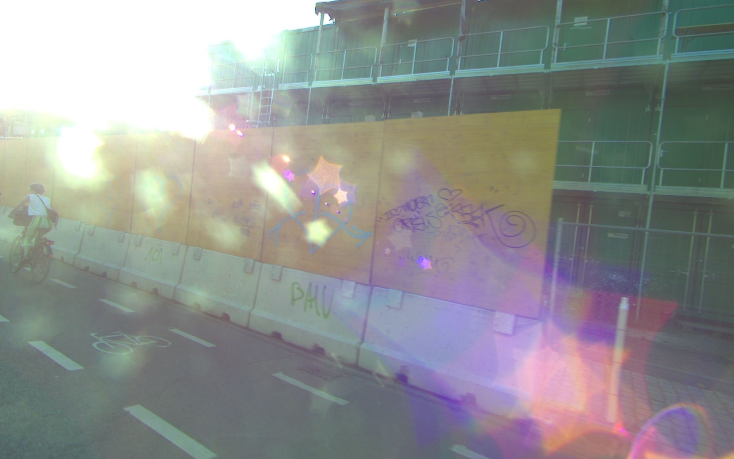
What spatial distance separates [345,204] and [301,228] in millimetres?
830

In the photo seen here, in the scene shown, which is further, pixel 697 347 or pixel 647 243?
pixel 647 243

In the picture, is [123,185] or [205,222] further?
[123,185]

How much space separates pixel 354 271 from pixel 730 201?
29.3 feet

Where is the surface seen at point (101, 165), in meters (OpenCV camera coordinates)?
(-6.09, -1.40, 9.04)

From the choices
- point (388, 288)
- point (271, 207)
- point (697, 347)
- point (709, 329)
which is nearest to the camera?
point (388, 288)

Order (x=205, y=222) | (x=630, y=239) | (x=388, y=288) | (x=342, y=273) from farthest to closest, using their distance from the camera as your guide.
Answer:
(x=630, y=239)
(x=205, y=222)
(x=342, y=273)
(x=388, y=288)

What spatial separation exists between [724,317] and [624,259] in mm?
2306

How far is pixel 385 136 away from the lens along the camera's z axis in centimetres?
496

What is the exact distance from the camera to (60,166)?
1022 cm

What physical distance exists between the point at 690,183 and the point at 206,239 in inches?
430

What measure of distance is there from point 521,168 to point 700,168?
8.30m

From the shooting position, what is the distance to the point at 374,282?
16.4ft

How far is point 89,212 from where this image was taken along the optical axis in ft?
30.4

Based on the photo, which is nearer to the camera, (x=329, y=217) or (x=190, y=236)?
(x=329, y=217)

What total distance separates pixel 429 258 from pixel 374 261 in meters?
0.73

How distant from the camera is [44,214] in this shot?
713 cm

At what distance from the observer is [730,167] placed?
925 centimetres

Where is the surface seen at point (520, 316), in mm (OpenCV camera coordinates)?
(1577, 859, 4064)

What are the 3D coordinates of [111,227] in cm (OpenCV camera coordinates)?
(-568, -4, 874)

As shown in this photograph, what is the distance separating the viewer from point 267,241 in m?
6.06

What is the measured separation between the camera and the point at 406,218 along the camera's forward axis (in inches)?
189

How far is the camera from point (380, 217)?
16.3ft
